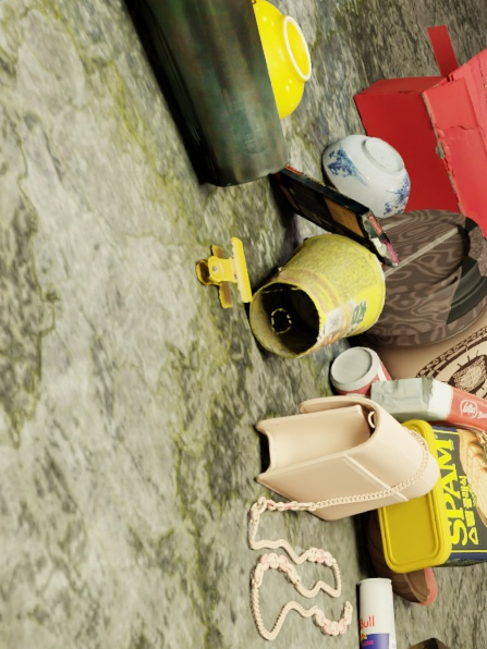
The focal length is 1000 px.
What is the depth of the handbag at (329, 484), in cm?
83.3
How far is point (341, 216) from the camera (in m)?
0.914
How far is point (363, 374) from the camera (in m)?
1.001
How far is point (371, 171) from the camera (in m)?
1.105
